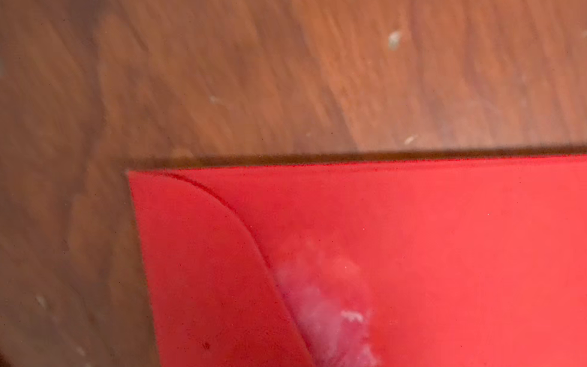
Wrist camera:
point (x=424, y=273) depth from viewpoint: 0.08 m
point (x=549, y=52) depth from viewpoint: 0.08 m
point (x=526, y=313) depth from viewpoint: 0.09 m
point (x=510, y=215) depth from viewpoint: 0.08 m
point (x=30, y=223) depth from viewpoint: 0.08 m
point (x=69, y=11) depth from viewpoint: 0.07 m
